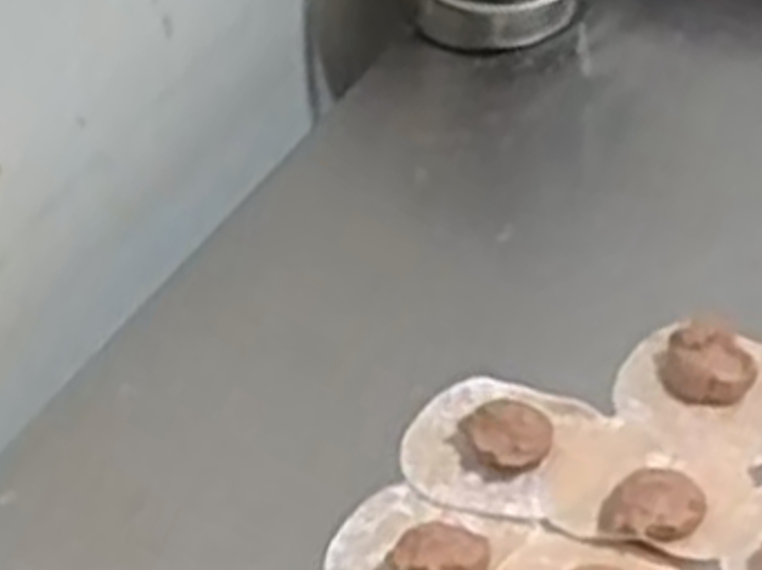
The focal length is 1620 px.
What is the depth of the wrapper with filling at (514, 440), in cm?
70.6
